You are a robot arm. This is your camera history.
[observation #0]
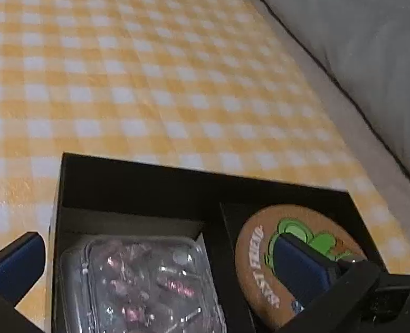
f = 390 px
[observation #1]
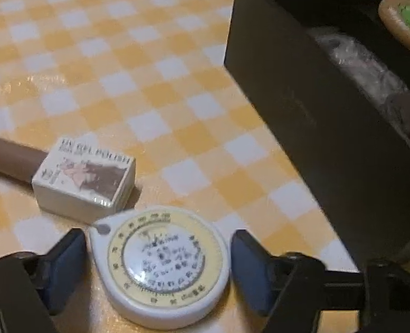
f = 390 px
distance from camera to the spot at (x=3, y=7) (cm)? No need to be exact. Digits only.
26
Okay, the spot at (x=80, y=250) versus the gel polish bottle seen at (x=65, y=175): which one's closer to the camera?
spot at (x=80, y=250)
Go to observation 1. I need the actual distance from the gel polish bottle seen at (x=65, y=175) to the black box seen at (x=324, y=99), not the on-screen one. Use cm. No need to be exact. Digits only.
12
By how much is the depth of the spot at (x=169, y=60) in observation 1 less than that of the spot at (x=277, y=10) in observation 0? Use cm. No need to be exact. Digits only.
37
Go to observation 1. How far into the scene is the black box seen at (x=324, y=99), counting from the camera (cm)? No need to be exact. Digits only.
17
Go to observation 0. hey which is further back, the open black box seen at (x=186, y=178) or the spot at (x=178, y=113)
spot at (x=178, y=113)
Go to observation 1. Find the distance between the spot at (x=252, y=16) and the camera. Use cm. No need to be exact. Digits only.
21
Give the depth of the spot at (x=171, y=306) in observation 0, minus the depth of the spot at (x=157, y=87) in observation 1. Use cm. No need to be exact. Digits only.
-4
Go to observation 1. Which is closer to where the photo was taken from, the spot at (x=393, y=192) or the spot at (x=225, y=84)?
spot at (x=393, y=192)
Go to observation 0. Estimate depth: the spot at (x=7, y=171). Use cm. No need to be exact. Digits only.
24
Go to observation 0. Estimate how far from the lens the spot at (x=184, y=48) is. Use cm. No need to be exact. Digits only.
44
